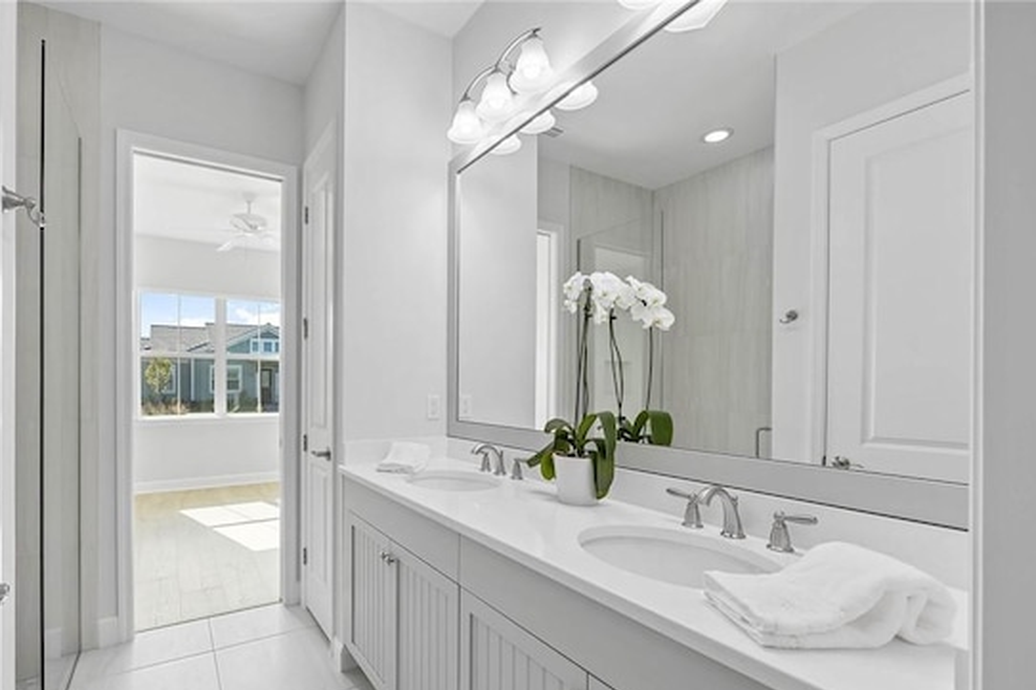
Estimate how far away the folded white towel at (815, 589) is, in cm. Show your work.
Opposite edges: (706, 595), (955, 596)
Real size ≈ 31.5 cm
Apparent size = √((955 - 706)² + (596 - 595)²) = 249 px
Focal length ≈ 510 px
Distance = focal length × real size / apparent size = 510 × 31.5 / 249 = 64.5 cm
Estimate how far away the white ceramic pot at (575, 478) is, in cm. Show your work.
Opposite edges: (575, 457), (575, 505)
Real size ≈ 13.6 cm
Apparent size = 505 - 457 = 48 px
Distance = focal length × real size / apparent size = 510 × 13.6 / 48 = 144.5 cm
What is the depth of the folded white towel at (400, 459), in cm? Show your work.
Opposite edges: (384, 455), (429, 459)
Real size ≈ 17.4 cm
Apparent size = √((429 - 384)² + (459 - 455)²) = 45 px
Distance = focal length × real size / apparent size = 510 × 17.4 / 45 = 197.2 cm
